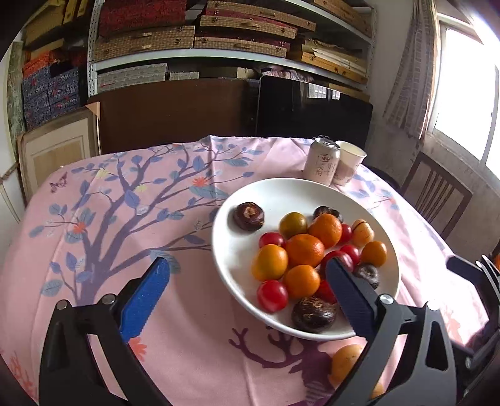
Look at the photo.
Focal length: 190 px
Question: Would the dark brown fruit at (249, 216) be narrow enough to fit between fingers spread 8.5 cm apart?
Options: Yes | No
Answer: Yes

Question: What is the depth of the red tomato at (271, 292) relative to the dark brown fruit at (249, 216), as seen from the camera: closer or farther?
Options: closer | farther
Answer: closer

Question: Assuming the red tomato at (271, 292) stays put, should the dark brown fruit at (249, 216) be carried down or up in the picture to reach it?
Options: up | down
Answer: down

